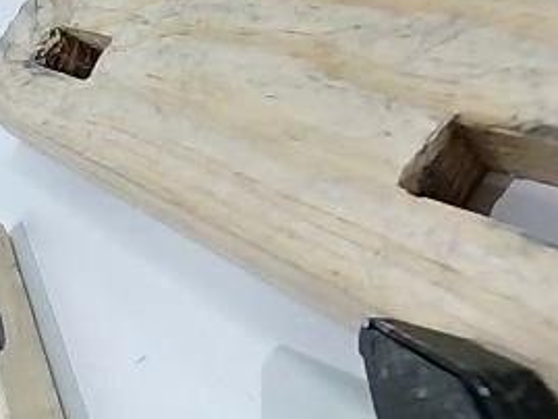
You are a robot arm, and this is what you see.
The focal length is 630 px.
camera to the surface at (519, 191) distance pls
Roughly 0.107 m from the viewpoint.
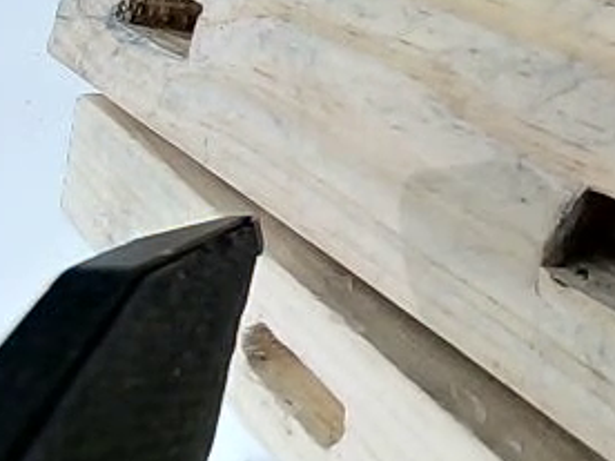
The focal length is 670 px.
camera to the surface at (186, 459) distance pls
Roughly 0.085 m from the viewpoint.
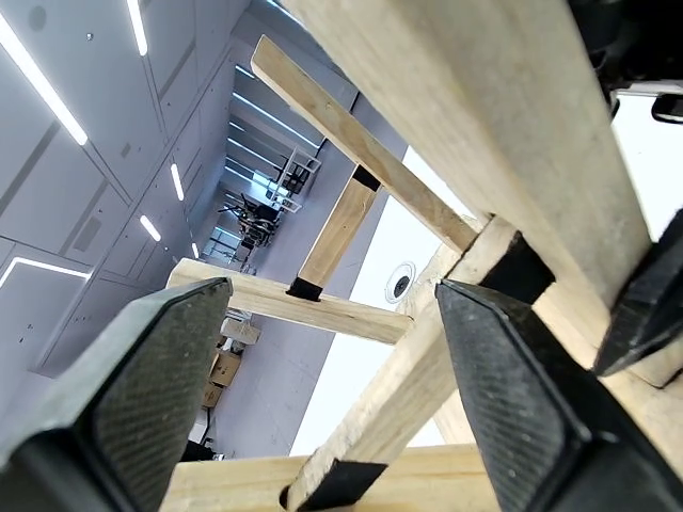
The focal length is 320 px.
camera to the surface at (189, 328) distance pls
Roughly 0.077 m from the viewpoint.
